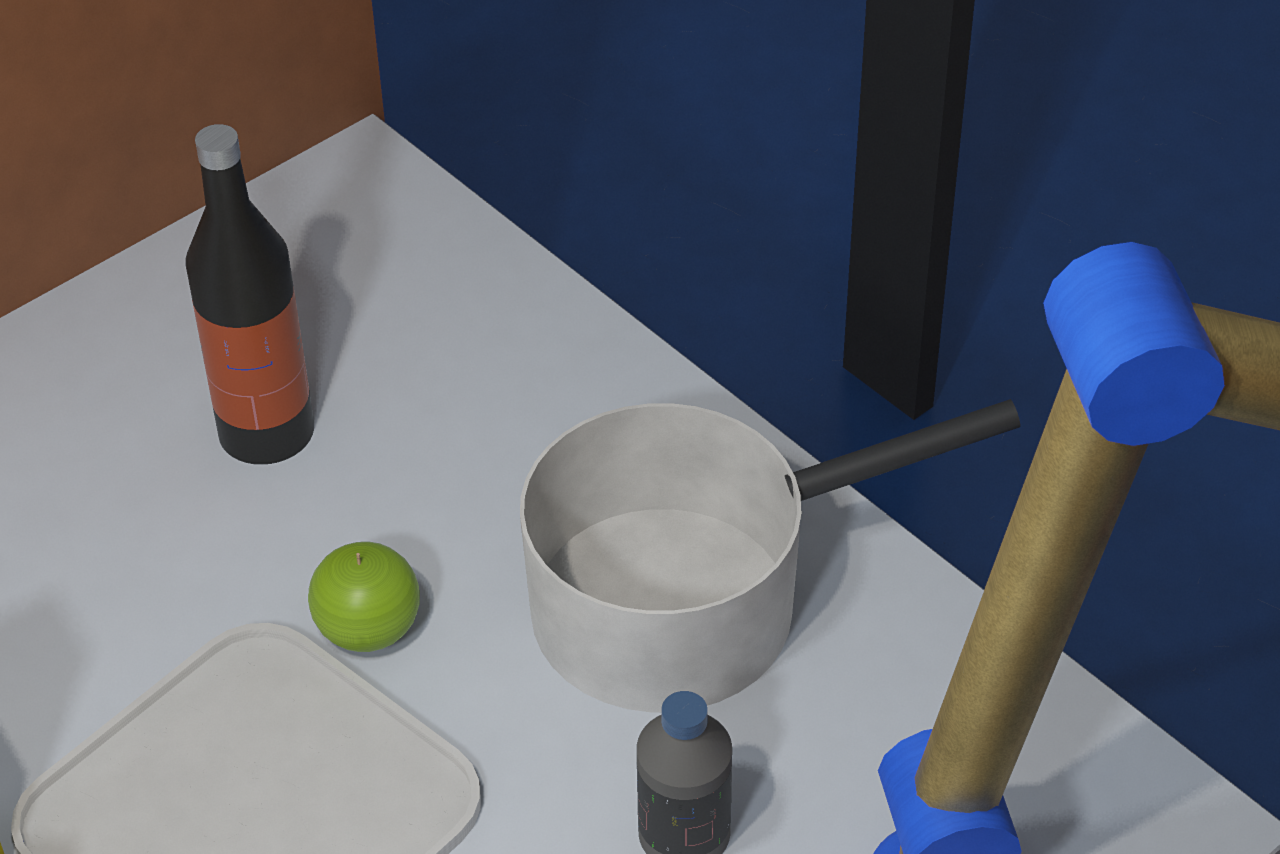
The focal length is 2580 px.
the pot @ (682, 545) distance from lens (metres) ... 1.95
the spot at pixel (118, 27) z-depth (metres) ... 2.05
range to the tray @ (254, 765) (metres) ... 1.82
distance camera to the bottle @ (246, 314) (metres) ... 1.90
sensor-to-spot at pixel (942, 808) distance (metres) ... 1.61
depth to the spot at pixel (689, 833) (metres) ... 1.73
